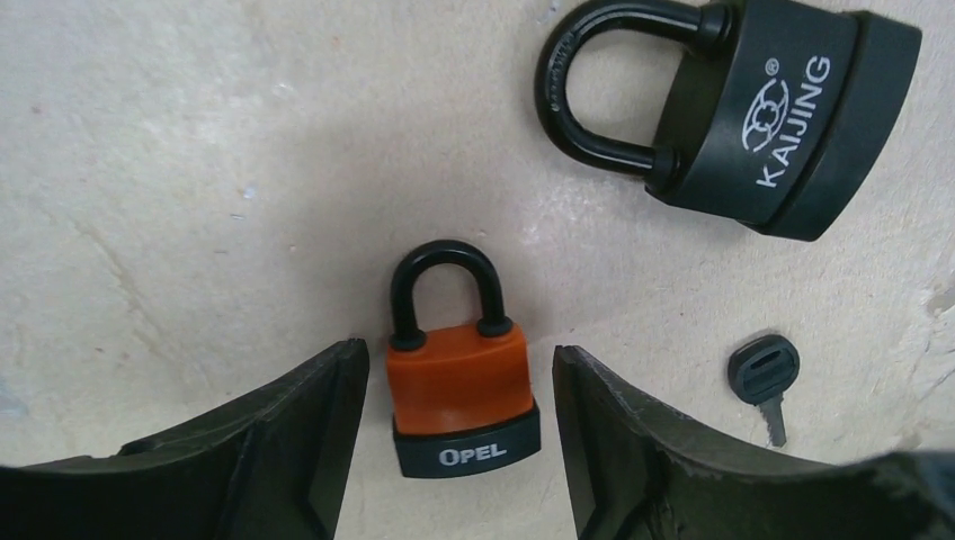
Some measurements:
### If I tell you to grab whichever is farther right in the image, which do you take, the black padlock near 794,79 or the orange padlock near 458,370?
The black padlock

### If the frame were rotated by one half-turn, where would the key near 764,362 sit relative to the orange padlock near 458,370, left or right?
Left

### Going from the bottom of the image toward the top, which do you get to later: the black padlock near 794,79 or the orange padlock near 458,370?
The black padlock

